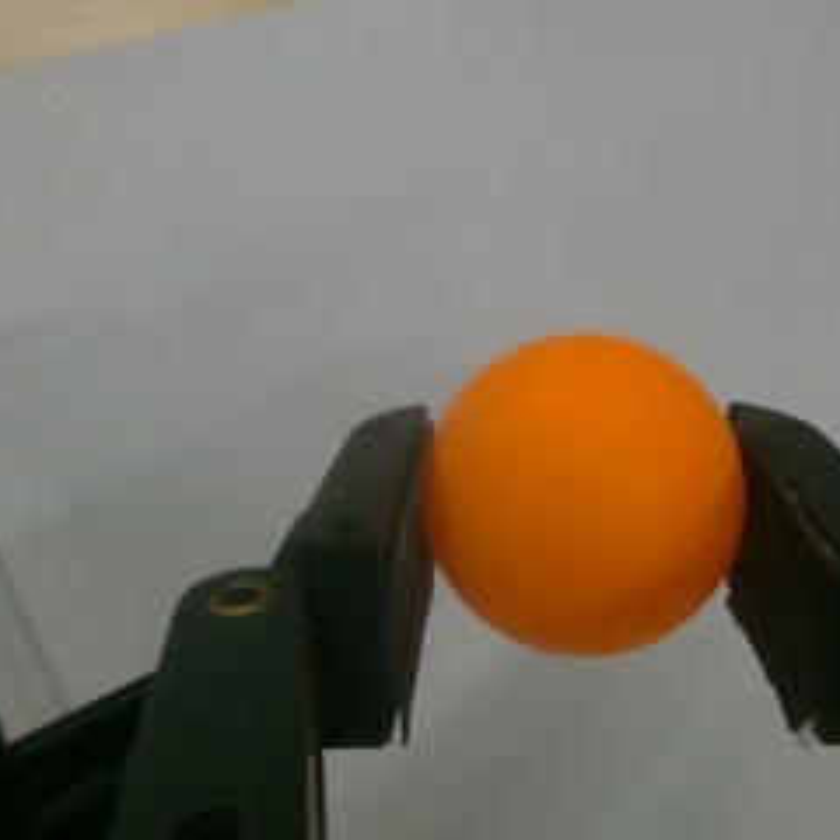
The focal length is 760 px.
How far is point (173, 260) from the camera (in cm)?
22.9
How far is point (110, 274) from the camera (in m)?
0.222
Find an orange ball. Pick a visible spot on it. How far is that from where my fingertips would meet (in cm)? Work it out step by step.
Where the fingertips would meet: at (569, 470), depth ≈ 11.4 cm
Orange ball: at (582, 502), depth ≈ 7.0 cm
Forward = object depth - fingertip depth = 7.0 - 11.4 = -4.4 cm
Right of the fingertips ≈ -0.2 cm
Down from the fingertips ≈ 0.0 cm
Straight-line distance = √(forward² + right² + down²) = √((-4.4)² + (-0.2)² + 0.0²) = 4.4 cm
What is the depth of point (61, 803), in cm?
6.1
